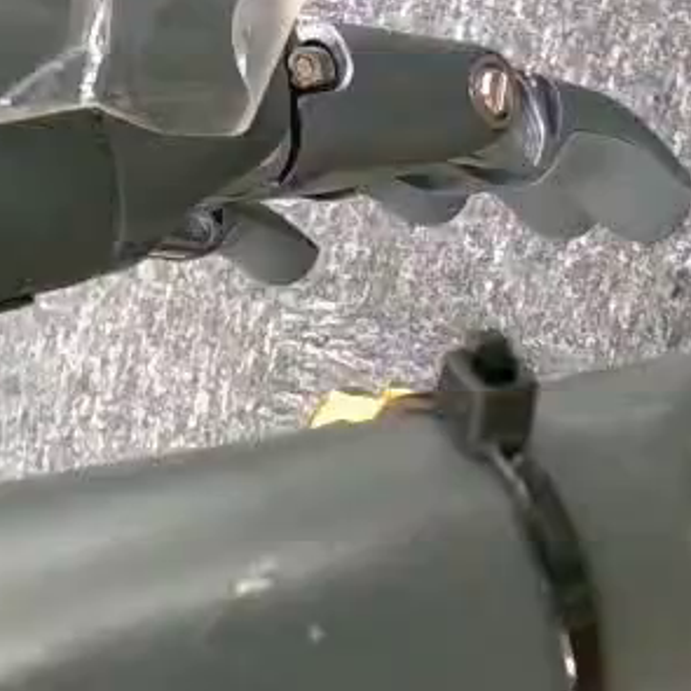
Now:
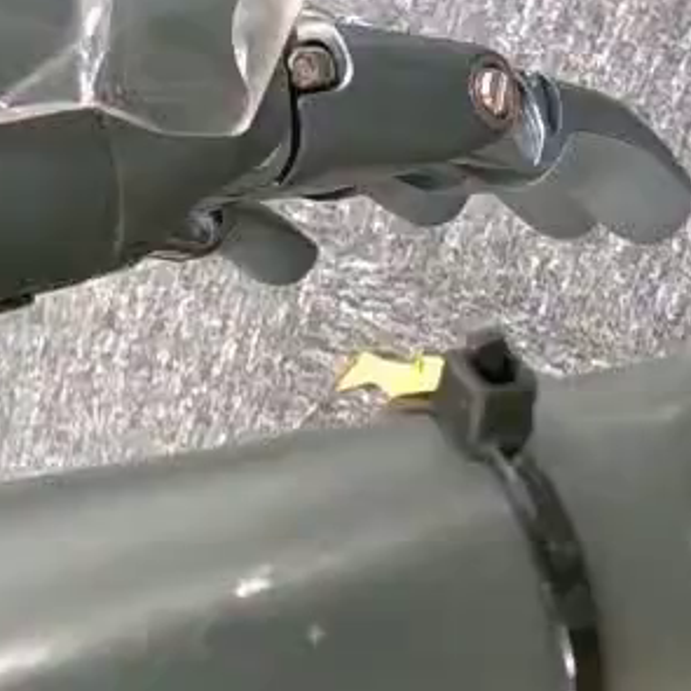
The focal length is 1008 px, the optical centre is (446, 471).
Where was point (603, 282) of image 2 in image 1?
[556, 299]
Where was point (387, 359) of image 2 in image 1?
[356, 395]
